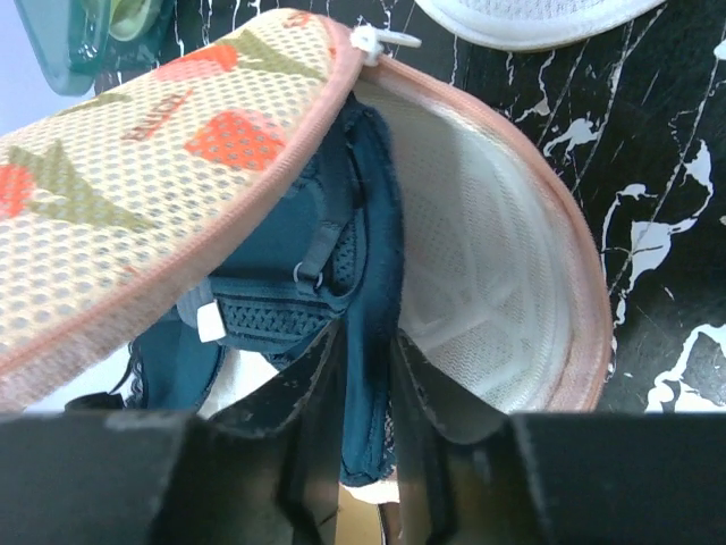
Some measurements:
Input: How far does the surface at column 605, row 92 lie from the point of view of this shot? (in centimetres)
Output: 15.8 cm or so.
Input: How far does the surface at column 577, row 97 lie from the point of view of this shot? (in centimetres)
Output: Looks like 16.4 cm.
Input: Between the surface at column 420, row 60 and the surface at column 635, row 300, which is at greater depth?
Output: The surface at column 420, row 60 is the more distant one.
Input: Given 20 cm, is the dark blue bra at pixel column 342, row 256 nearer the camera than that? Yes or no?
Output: yes
